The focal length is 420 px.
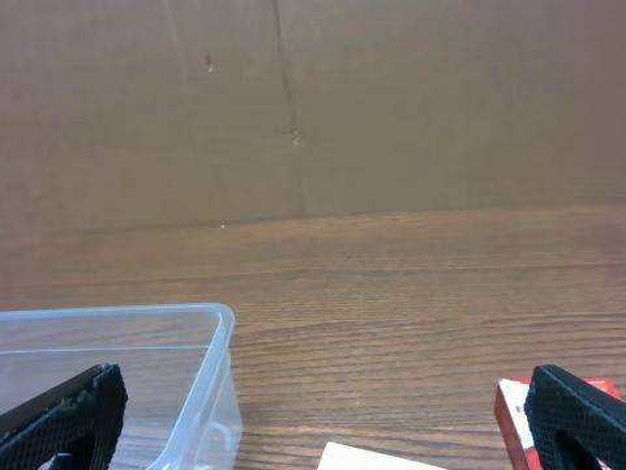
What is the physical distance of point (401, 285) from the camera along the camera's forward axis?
0.454 metres

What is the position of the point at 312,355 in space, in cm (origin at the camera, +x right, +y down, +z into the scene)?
(0.0, 10.7, 37.5)

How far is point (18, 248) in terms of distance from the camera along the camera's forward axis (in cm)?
67.6

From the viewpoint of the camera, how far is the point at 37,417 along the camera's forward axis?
2.75 inches

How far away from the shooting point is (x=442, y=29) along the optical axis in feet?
1.664

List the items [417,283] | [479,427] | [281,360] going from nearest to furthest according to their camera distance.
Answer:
[479,427] < [281,360] < [417,283]

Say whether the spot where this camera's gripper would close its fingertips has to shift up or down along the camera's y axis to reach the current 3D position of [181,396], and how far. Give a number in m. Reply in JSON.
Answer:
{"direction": "down", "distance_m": 0.090}

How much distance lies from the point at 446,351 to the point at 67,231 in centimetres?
63.5

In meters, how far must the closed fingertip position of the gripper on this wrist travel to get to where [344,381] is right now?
0.263

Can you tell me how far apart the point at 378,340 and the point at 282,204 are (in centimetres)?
31.1

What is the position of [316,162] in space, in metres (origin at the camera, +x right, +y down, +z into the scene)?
(0.005, -0.103, 0.603)

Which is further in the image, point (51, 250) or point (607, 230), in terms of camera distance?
point (51, 250)

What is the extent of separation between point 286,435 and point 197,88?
1.497 ft

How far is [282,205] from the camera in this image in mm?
639

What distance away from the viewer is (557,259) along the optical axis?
0.460 meters

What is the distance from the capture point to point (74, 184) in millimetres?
663

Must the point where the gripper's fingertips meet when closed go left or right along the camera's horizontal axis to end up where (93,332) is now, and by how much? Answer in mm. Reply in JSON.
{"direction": "left", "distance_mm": 158}

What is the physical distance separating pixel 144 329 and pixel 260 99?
0.373m

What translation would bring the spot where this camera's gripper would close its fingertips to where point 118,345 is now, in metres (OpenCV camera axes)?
(-0.142, 0.045, 0.212)

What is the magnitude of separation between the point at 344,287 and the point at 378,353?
0.110 m

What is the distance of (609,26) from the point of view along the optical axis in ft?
1.592

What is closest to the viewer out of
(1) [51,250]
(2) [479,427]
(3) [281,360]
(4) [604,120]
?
(2) [479,427]

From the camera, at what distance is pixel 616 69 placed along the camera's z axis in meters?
0.505

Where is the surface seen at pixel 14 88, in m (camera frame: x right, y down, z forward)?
(-0.424, -0.209, 0.602)

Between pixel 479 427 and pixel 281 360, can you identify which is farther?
pixel 281 360

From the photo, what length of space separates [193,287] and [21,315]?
0.684 ft

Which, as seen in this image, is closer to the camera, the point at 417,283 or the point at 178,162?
the point at 417,283
